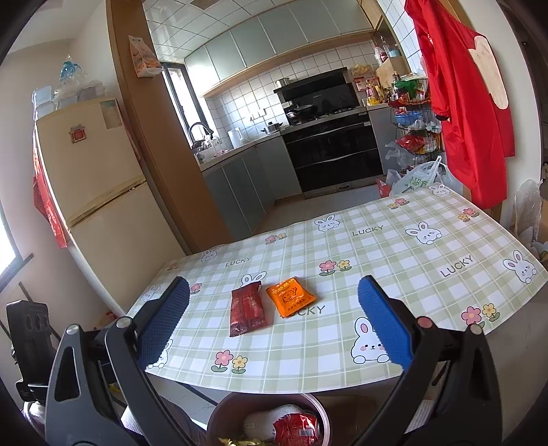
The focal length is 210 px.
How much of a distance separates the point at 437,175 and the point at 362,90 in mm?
1534

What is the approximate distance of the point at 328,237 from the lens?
604mm

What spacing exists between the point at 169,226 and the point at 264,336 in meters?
0.829

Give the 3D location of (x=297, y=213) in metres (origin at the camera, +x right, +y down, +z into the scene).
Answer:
(0.227, -0.063, 2.070)

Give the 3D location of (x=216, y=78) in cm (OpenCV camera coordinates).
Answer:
(-70.7, -173.3, 209.8)

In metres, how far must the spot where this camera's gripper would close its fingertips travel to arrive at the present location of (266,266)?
0.473

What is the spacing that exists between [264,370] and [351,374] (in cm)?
14.7

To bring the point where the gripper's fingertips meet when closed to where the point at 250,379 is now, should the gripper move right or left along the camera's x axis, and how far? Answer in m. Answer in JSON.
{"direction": "left", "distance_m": 0.043}

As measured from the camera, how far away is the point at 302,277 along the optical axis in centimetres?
49.5

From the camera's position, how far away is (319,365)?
0.275m

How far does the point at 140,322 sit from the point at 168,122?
3.964 feet

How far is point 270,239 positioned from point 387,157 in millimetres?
1250

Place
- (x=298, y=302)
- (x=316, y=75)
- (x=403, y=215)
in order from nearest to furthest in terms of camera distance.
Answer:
(x=298, y=302)
(x=403, y=215)
(x=316, y=75)

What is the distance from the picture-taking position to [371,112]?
5.383ft

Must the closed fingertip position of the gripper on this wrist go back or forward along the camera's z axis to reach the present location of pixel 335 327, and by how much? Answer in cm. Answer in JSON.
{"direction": "forward", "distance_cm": 20.3}

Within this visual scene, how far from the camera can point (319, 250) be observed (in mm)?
567

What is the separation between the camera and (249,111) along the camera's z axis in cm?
254.1

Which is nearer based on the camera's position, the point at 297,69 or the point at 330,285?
the point at 330,285

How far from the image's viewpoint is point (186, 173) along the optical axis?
108.3cm

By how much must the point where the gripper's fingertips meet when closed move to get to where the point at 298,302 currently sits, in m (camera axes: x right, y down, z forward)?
(0.047, 0.132, 0.279)

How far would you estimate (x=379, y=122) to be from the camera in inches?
65.25

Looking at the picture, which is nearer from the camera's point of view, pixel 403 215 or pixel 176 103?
pixel 403 215

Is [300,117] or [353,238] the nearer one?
[353,238]

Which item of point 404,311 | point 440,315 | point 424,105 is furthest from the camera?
point 424,105

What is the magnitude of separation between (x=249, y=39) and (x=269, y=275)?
253.3 cm

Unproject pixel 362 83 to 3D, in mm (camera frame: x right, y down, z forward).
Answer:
(1007, -1564, 1895)

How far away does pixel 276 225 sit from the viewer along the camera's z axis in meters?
1.957
